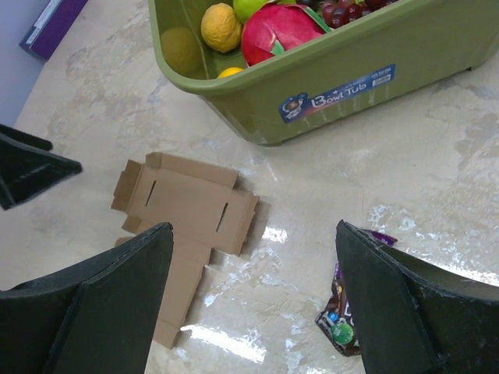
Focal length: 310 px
- Would nudging the small purple packet at (335, 319) a little to the left in the camera's view make the gap between the small purple packet at (335, 319) and the gripper larger or smaller?
- Smaller
- Panning which way, right or left, would carry the small purple packet at (335, 319) out of view before it ever reaches the centre?
- Left
